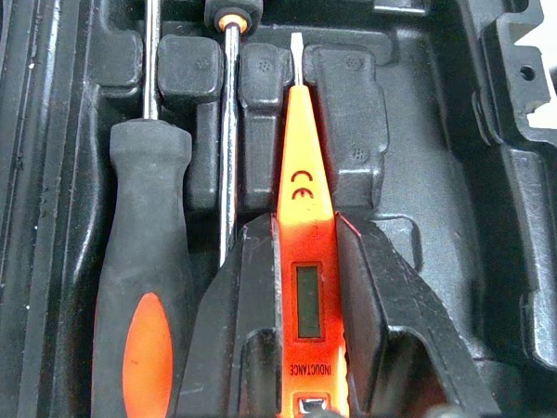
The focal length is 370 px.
### If I'm looking through this camera, how far away is point (166, 12)?
About 11.9 centimetres

### camera to point (515, 336) distance pls
About 10.2 centimetres

### What is the true 3D distance from point (166, 12) to point (0, 112)?
About 6.0 centimetres

### is point (428, 222) behind point (0, 112) depth-wise
Yes

### How much distance separates the camera from point (406, 177)?
About 12.0 centimetres

### Less than 6 centimetres from the camera: is that where point (483, 160) is?
No

### Estimate the distance from the camera to point (498, 198).
About 11.1 centimetres

